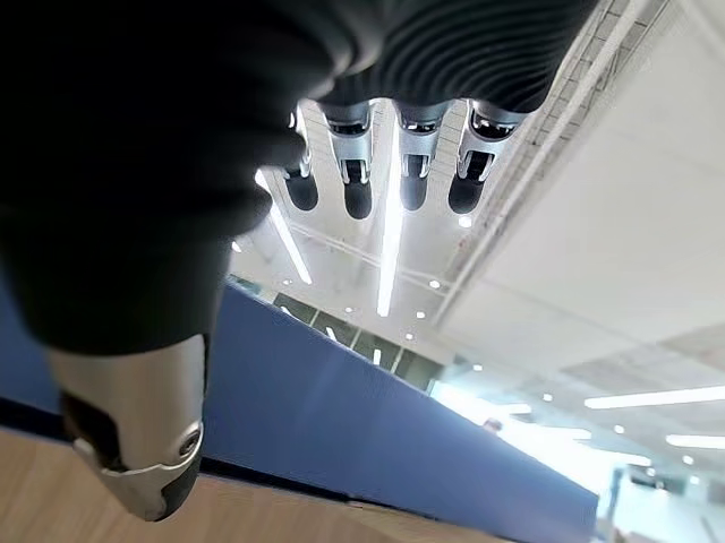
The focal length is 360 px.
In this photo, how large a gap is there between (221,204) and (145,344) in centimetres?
2.8

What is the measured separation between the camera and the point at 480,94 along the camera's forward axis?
8.9cm

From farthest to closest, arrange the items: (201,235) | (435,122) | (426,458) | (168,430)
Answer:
(426,458), (435,122), (168,430), (201,235)

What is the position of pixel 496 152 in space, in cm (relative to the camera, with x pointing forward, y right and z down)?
(14.5, 6.1, -5.6)

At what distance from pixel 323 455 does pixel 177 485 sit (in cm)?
6.4

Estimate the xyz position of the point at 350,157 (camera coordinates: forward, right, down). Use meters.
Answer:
(0.165, 0.003, -0.061)

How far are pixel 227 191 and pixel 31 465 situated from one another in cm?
22.1

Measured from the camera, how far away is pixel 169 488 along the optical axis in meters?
0.09

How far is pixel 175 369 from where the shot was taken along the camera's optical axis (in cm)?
7.0

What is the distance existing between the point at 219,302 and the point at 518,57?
0.266ft

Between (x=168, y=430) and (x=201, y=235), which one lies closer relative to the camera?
(x=201, y=235)

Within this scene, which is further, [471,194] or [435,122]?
[471,194]

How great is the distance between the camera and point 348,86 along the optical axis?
0.08m

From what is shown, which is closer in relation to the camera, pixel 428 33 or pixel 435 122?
pixel 428 33

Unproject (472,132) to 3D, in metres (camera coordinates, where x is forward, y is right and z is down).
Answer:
(0.131, 0.047, -0.057)

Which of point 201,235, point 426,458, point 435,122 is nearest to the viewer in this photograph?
point 201,235

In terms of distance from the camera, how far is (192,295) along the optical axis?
62 mm

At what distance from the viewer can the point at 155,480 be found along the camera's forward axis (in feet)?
0.28

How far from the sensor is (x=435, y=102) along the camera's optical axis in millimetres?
92

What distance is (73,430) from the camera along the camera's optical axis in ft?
0.23

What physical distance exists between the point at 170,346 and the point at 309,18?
5.8 centimetres

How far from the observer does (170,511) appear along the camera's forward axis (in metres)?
0.10
